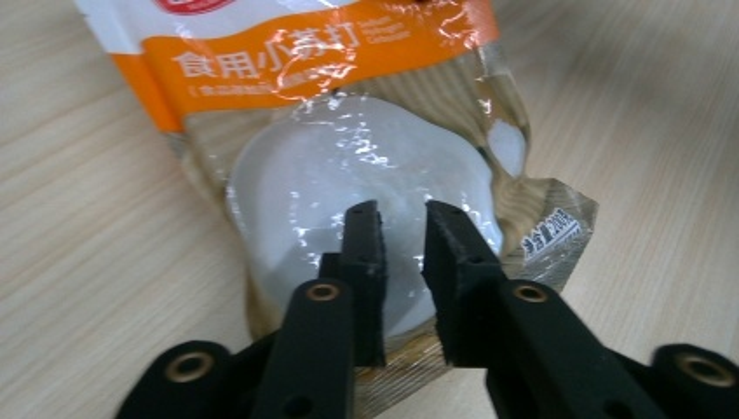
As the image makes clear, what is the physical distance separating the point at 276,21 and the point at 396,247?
0.103m

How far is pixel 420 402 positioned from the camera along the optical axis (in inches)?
4.92

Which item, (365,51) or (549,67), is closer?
(365,51)

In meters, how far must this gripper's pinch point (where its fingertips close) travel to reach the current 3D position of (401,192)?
0.013

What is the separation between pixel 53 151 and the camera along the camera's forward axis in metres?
0.144

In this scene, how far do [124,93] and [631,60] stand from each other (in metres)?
0.270

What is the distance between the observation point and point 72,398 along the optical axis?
0.365 feet

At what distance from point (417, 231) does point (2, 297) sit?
0.436ft

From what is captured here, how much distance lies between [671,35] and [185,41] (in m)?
0.284

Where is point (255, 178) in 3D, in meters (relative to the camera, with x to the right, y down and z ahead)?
(-0.037, -0.010, 0.123)

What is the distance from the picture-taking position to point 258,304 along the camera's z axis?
0.306ft

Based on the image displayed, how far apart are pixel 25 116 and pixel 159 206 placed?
0.225 feet

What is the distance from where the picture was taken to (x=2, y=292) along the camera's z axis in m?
0.121

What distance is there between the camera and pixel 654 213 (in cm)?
17.4

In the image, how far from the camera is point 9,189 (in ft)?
0.444

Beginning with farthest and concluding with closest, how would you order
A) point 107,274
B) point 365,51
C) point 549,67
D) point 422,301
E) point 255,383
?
point 549,67 → point 365,51 → point 107,274 → point 422,301 → point 255,383

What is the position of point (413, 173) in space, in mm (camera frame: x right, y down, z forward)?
(14, -11, 120)

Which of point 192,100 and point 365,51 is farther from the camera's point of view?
point 365,51

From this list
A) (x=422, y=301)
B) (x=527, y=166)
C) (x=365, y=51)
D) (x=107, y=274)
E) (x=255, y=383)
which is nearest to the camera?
(x=255, y=383)

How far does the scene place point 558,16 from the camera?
230 millimetres

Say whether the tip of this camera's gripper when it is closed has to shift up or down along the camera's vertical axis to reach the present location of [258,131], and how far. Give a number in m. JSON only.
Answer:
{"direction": "up", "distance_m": 0.035}

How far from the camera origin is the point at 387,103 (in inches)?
5.75

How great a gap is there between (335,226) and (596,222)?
0.129m

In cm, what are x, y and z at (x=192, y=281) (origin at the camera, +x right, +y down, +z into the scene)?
(-6.1, 2.5, 13.1)

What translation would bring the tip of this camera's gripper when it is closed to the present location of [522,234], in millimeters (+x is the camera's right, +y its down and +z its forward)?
(43, 1, 18)

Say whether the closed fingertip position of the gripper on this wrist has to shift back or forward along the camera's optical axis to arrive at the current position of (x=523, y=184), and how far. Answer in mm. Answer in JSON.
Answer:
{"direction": "forward", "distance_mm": 41}
